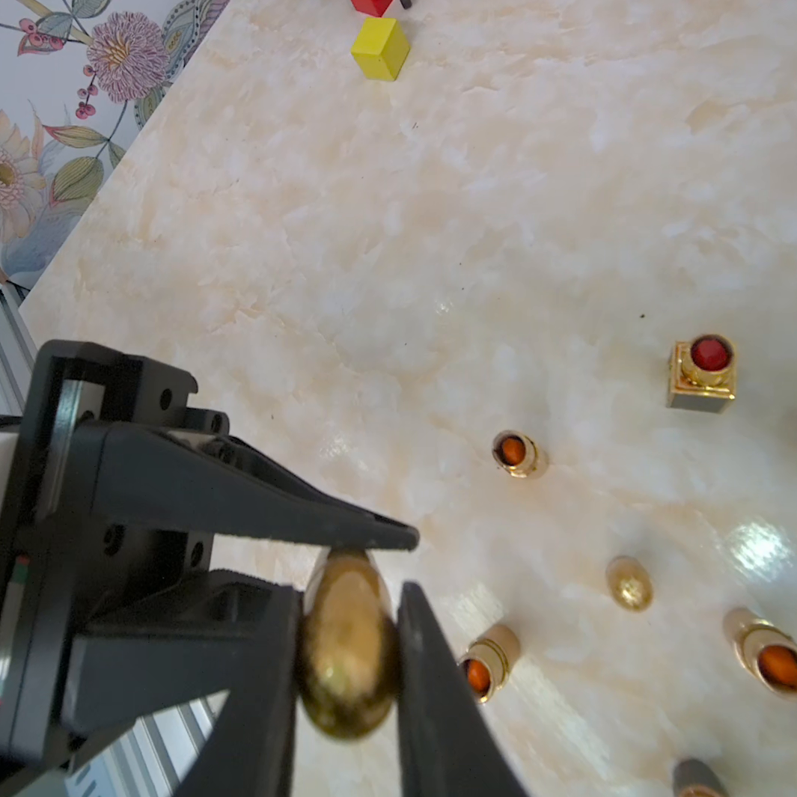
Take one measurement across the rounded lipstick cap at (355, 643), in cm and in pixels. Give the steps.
Real size: about 1.6 cm
Opposite edges: (299, 646), (397, 641)
Size in pixels = sqrt((397 - 299)^2 + (646 - 641)^2) = 98 px
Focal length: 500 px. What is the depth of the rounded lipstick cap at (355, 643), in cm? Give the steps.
Depth = focal length * real size / size in pixels = 500 * 1.6 / 98 = 8.2 cm
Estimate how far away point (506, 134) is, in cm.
33.6
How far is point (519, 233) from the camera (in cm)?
31.2
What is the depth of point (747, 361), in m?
0.240
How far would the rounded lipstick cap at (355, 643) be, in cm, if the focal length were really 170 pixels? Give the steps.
Depth = focal length * real size / size in pixels = 170 * 1.6 / 98 = 2.8 cm
